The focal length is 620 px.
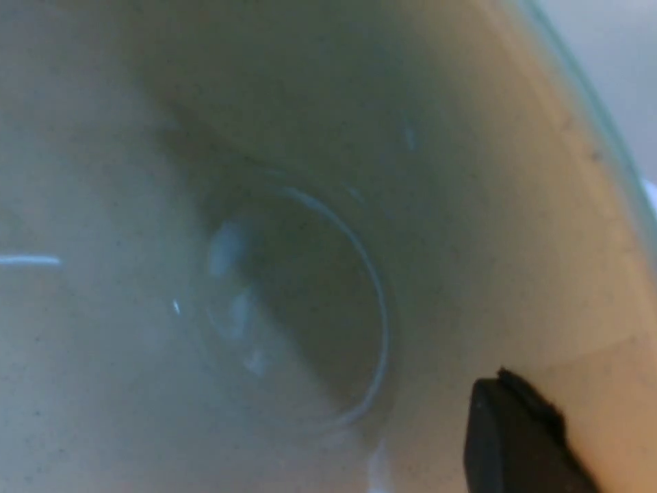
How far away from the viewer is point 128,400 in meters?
0.195

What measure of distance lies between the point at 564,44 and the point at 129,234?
341mm

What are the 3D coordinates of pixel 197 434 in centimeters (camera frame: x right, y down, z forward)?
(-4.2, 6.0, 19.5)

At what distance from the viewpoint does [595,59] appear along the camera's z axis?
410 millimetres

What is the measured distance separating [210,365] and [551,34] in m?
0.341

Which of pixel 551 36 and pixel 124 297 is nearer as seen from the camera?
pixel 124 297

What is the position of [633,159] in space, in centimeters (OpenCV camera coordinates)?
(20.6, -5.9, 43.5)

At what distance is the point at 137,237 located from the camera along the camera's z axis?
18.9cm

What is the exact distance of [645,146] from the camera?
0.420m

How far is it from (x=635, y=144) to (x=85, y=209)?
14.61 inches

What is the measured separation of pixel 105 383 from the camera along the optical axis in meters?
0.195

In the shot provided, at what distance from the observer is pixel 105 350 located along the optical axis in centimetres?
19.5

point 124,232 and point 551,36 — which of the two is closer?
point 124,232

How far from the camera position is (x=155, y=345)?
0.645 feet

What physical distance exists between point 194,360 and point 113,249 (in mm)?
43

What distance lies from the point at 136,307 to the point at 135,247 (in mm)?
20

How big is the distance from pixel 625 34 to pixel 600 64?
27 millimetres

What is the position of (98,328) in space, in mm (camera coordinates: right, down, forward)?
(-73, 26, 194)

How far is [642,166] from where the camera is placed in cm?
43.3

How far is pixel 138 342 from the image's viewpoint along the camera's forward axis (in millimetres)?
196
